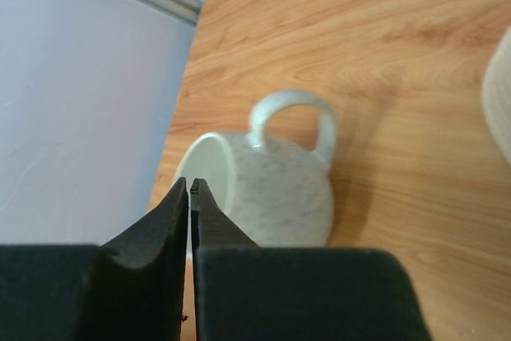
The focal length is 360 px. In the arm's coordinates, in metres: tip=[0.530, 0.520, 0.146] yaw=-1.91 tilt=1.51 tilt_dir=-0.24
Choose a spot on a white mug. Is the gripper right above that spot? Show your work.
White mug: at (267, 177)
Going straight down, the gripper lands at: (376, 239)
Gap right in the picture ≈ -0.010 m
Gap up in the picture ≈ 0.024 m
Picture right, in the arm's axes = (cos(yaw), sin(yaw)) = (cos(-1.91), sin(-1.91)) = (-0.333, -0.943)
Picture up, in the arm's axes = (-sin(yaw), cos(yaw)) = (0.943, -0.333)
Move = gap right · picture right + gap up · picture up = -0.010 · (-0.333, -0.943) + 0.024 · (0.943, -0.333) = (0.026, 0.001) m
Target = tip + move = (0.530, 0.520) + (0.026, 0.001) = (0.556, 0.521) m
Distance to move = √(0.026² + 0.001²) = 0.026 m
Lined up (within 0.02 m)? 0.026 ≥ 0.02, so no
